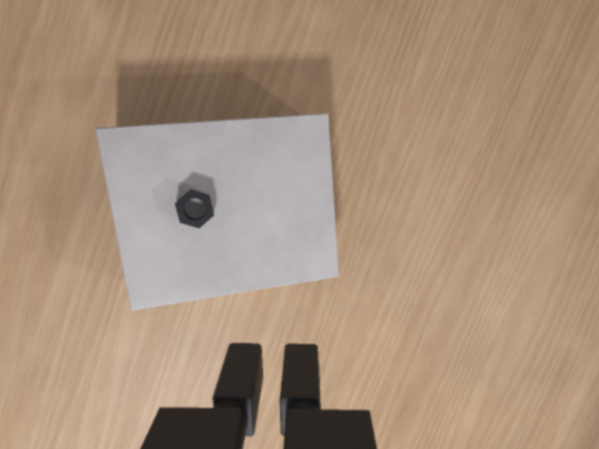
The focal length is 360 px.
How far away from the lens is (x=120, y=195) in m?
0.20

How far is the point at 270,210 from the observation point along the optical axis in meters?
0.22

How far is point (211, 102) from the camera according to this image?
246mm

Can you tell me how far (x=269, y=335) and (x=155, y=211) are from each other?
0.444 ft

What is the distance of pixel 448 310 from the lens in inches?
12.53

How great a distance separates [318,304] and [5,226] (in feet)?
0.72

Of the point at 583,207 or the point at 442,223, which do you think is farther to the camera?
the point at 583,207

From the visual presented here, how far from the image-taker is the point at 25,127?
22.4 centimetres

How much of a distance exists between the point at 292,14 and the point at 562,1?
0.728ft

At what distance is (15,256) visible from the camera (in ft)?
0.77

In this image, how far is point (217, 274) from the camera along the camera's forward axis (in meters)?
0.22

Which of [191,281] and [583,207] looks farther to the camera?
[583,207]

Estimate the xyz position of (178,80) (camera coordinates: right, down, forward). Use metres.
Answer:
(-0.079, -0.094, 0.239)

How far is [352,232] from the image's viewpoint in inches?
11.21

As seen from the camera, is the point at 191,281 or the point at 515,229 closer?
the point at 191,281

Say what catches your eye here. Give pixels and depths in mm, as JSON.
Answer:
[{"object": "box", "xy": [248, 199], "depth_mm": 218}, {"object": "nut", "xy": [192, 220], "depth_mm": 203}]

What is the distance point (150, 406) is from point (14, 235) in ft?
0.50

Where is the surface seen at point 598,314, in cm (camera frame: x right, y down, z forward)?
(30.1, 9.1, 36.1)
